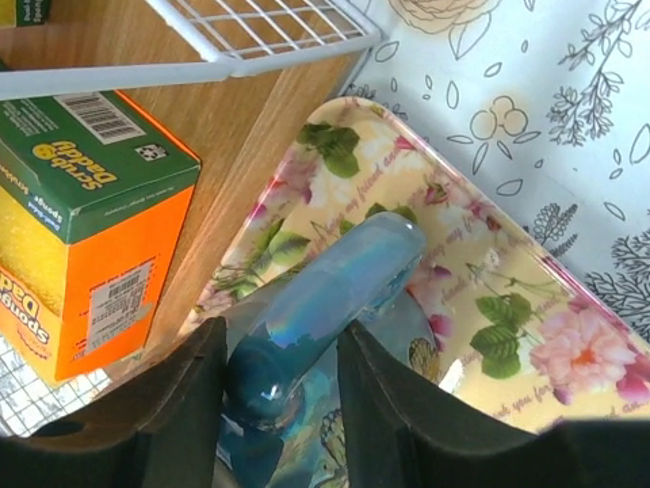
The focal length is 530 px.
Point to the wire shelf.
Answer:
[233, 0]

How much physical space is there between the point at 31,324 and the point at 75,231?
0.075m

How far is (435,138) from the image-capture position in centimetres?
18.9

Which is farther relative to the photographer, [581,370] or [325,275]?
[581,370]

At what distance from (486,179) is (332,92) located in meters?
0.061

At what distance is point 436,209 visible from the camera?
19.5cm

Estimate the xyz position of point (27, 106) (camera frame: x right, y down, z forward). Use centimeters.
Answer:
(-12.0, -5.6, 20.8)

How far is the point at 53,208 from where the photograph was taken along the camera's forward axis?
186 mm

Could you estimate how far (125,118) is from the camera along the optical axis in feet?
0.756

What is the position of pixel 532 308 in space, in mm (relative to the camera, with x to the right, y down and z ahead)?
(72, 22, 189)

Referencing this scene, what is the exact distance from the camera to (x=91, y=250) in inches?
8.00

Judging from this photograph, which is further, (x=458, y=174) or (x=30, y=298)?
(x=30, y=298)

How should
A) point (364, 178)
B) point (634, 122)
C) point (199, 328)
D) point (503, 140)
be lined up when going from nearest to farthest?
1. point (199, 328)
2. point (634, 122)
3. point (503, 140)
4. point (364, 178)

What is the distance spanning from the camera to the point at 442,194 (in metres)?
0.192

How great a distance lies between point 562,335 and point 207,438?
13.2 cm

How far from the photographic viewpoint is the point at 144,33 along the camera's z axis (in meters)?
0.224

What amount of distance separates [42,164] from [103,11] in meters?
0.085

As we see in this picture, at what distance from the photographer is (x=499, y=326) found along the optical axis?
19.8cm
